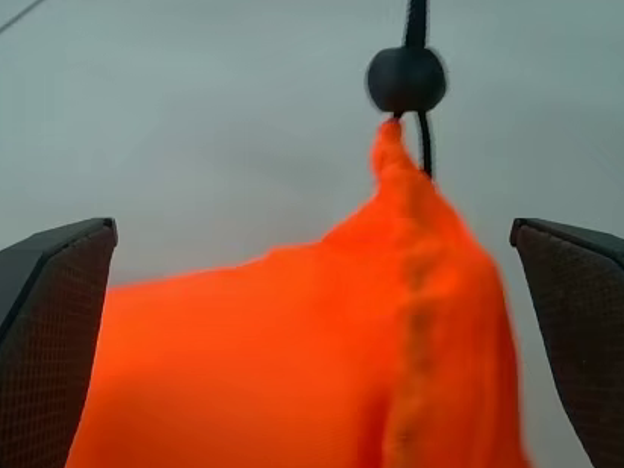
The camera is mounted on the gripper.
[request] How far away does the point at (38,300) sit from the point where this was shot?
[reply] ~69 mm
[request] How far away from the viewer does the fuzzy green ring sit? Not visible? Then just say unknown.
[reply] unknown
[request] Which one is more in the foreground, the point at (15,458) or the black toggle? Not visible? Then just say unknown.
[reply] the point at (15,458)
